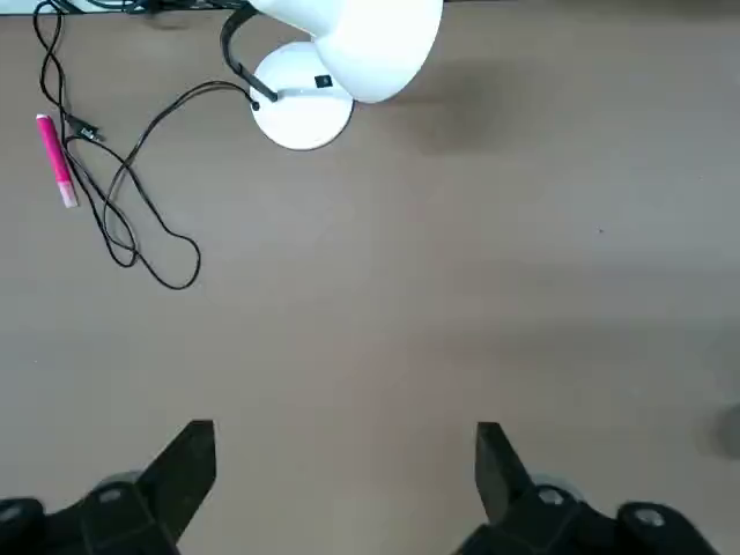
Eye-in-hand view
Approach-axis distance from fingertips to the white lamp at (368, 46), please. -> In the gripper's forward direction, the gap from the tips to the white lamp at (368, 46) measures 18.4 cm.
